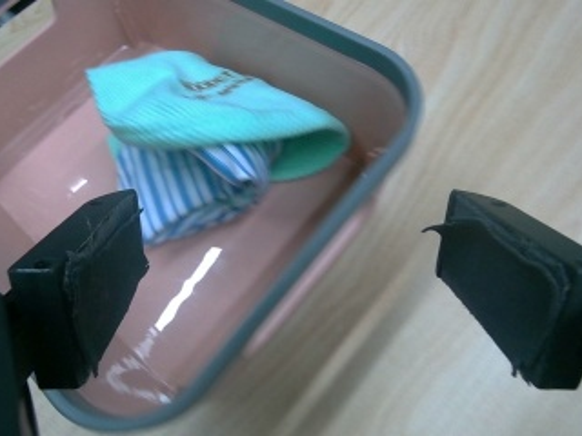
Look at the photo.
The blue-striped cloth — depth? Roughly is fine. The depth at the blue-striped cloth is 22 cm.
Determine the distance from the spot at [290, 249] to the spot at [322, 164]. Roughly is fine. Straight-line distance, the spot at [290, 249] to the spot at [322, 164]: 6 cm.
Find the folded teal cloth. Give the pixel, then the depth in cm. [213, 109], 19 cm
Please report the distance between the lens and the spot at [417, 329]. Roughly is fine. The spot at [417, 329] has a depth from the camera of 21 cm.
